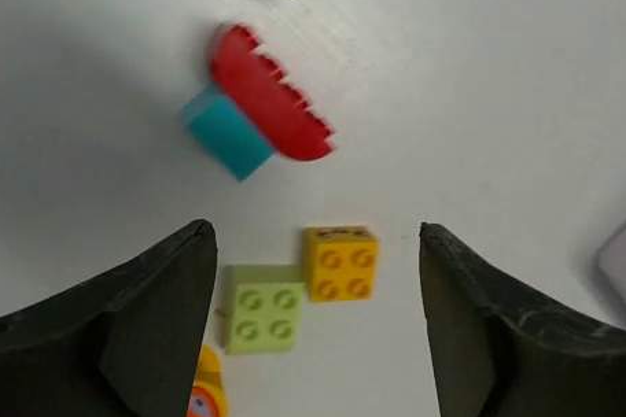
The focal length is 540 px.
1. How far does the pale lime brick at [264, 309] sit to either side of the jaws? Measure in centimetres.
2.8 cm left
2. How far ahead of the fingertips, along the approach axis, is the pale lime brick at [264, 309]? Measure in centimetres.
roughly 2.8 cm
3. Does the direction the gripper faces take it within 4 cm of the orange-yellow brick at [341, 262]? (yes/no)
no
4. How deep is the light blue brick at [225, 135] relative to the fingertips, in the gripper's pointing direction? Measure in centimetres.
roughly 6.0 cm
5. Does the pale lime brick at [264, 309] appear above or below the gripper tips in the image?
below
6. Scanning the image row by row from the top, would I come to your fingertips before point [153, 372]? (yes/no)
yes
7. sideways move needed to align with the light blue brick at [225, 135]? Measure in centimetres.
3.7 cm left
